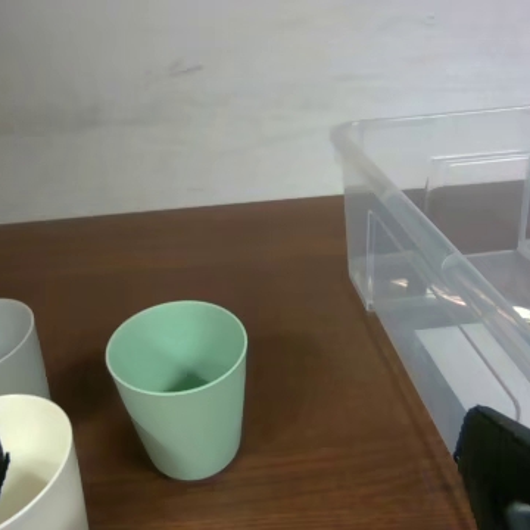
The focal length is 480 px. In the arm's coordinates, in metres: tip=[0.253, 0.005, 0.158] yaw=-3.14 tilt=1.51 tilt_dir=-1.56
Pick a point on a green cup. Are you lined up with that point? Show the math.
Green cup: pixel (177, 348)
Going straight down, the gripper lands: below the image
Error right in the image ≈ -0.046 m
Error up in the image ≈ 0.172 m
Image right, in the arm's axes = (cos(yaw), sin(yaw)) = (cos(-3.14), sin(-3.14)) = (-1.000, -0.002)
Image up, in the arm's axes = (-sin(yaw), cos(yaw)) = (0.002, -1.000)
Move = error right × image right + error up × image up = -0.046 × (-1.000, -0.002) + 0.172 × (0.002, -1.000) = (0.046, -0.172) m
New position = tip + move = (0.253, 0.005) + (0.046, -0.172) = (0.299, -0.167) m
Distance to move = √(0.046² + (-0.172)²) = 0.178 m
Lined up (within 0.02 m)? 0.178 ≥ 0.02, so no
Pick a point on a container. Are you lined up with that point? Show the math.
Container: pixel (526, 206)
Going straight down, the gripper lands: below the image
Error right in the image ≈ 0.261 m
Error up in the image ≈ 0.346 m
Image right, in the arm's axes = (cos(yaw), sin(yaw)) = (cos(-3.14), sin(-3.14)) = (-1.000, -0.002)
Image up, in the arm's axes = (-sin(yaw), cos(yaw)) = (0.002, -1.000)
Move = error right × image right + error up × image up = 0.261 × (-1.000, -0.002) + 0.346 × (0.002, -1.000) = (-0.260, -0.347) m
New position = tip + move = (0.253, 0.005) + (-0.260, -0.347) = (-0.007, -0.342) m
Distance to move = √((-0.260)² + (-0.347)²) = 0.434 m
Lined up (within 0.02 m)? 0.434 ≥ 0.02, so no
